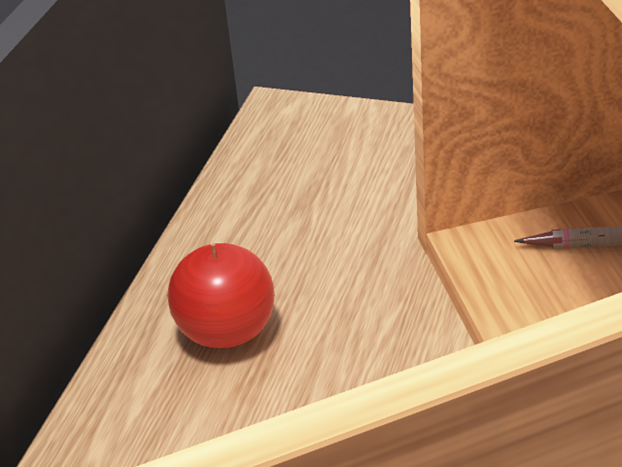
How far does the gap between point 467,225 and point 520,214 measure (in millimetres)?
36

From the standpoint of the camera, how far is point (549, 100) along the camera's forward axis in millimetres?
796

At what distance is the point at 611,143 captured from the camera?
2.722ft

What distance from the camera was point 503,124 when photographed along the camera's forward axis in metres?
0.798

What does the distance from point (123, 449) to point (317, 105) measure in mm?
357

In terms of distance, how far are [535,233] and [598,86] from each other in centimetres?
10.0

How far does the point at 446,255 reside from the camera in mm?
817

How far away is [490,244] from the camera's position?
2.698 ft

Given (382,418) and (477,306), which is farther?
(477,306)

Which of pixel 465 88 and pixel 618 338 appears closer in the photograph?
pixel 618 338

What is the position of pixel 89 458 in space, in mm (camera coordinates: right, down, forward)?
(-124, 126, 731)

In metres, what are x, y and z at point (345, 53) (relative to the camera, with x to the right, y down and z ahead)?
(0.059, -0.309, 2.242)

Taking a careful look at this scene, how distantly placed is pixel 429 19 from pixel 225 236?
0.223 m

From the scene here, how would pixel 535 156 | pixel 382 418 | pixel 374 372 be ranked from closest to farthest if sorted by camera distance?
pixel 382 418 → pixel 374 372 → pixel 535 156

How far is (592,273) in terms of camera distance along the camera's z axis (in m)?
0.793

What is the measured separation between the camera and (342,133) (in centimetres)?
96.1

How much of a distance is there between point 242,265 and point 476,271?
0.148 metres

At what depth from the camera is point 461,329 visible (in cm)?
78.9

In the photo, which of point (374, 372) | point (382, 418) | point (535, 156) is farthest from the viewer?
point (535, 156)

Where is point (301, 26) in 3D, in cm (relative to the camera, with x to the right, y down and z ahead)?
(-1.7, -36.9, 232.6)

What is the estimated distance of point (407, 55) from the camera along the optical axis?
2.222 metres

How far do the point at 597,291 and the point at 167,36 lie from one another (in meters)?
0.342

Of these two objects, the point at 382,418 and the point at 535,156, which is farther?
the point at 535,156
